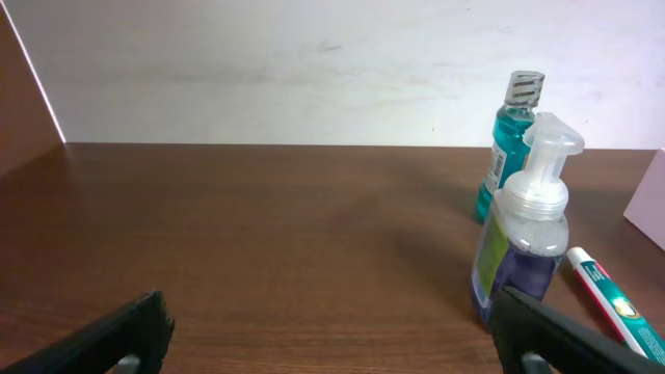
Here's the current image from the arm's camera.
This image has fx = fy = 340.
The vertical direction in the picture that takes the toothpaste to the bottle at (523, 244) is up.
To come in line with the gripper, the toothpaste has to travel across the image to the left.
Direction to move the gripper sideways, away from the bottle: left.
